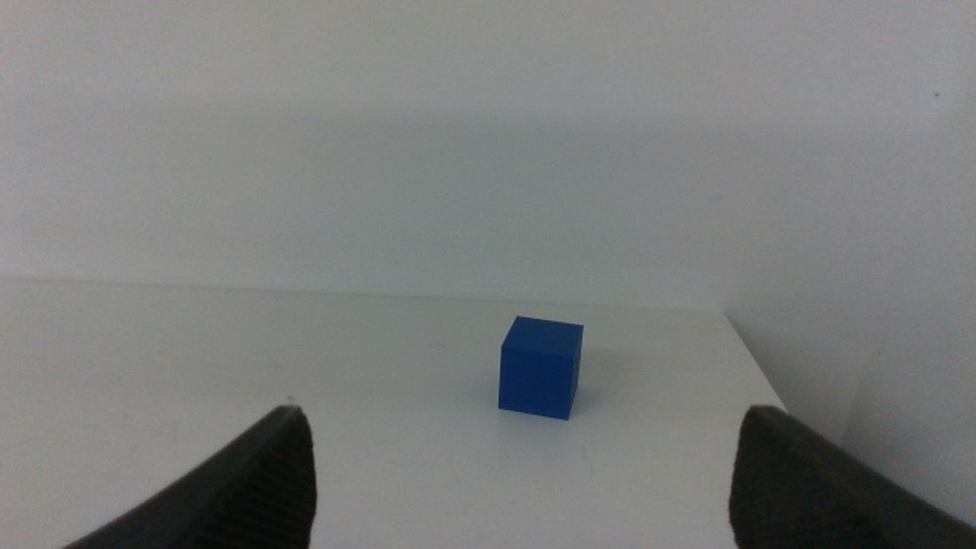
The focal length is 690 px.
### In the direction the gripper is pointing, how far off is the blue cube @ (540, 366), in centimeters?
31.2

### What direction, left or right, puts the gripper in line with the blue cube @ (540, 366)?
right

